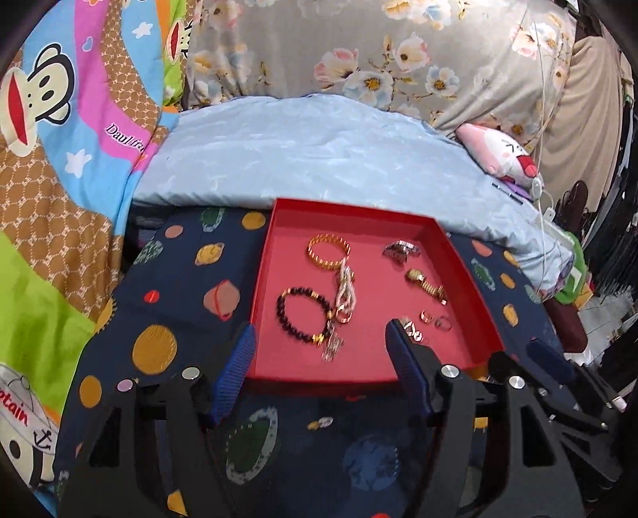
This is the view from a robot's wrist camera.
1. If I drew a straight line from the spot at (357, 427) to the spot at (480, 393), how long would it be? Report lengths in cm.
Straight line: 14.6 cm.
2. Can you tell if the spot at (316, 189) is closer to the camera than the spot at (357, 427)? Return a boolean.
False
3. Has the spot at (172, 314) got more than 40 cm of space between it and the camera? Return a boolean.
False
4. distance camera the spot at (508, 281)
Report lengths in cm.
The depth is 34.3 cm.
